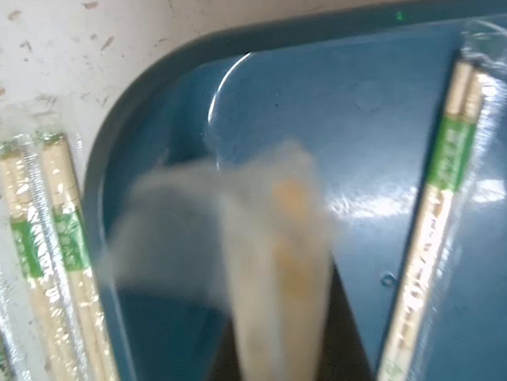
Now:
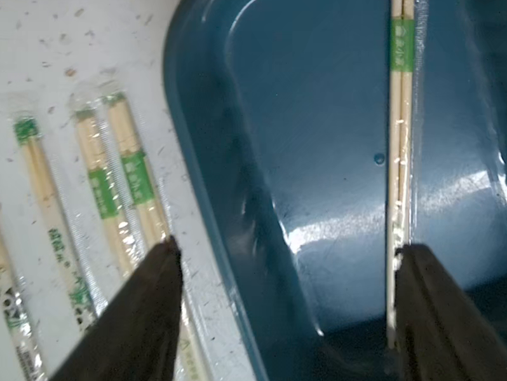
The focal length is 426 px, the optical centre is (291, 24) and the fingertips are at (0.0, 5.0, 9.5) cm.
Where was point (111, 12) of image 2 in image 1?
[57, 23]
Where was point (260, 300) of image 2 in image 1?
out of view
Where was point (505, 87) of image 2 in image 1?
out of view
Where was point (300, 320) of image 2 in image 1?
out of view
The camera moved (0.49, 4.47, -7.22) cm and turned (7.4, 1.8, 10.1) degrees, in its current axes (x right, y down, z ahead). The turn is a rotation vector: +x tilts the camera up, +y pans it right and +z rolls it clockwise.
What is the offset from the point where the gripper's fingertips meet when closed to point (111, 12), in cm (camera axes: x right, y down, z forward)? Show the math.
In image 1: (57, 23)
Lens distortion: small
Corrected for the turn = (57, 23) rotated by (-7.4, -1.8, -10.1) degrees = (44, 122)
Parallax in y = 122 - 12 = 110 px
Pixels from centre = 122 - 24 = 98 px
Depth = (focal length * move down - pixels from centre * move ahead) / parallax = (426 * 4.47 - 98 * (-7.22)) / 110 = (1904.22 - (-707.56)) / 110 = 2611.78 / 110 = 23.7 cm
Right of the camera = (x - centre x) * depth / focal length = (111 - 291) * 23.7 / 426 = -10.0 cm
Down from the camera = (y - centre y) * depth / focal length = (12 - 24) * 23.7 / 426 = -0.7 cm
Offset = (right, down, depth) - fingertips = (-10.0, -0.7, 23.7) - (0.0, 5.0, 9.5) = (-10.0, -5.7, 14.2) cm
Between the fingers? no
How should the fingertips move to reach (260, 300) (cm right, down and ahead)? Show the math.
In image 1: out of view, so can't triangulate
Estimated depth ≈ 20.2 cm
Right of the camera ≈ -1.5 cm
Down from the camera ≈ 12.3 cm
Offset = (right, down, depth) - fingertips = (-1.5, 12.3, 20.2) - (0.0, 5.0, 9.5) = (-1.5, 7.3, 10.7) cm
Between the fingers? no
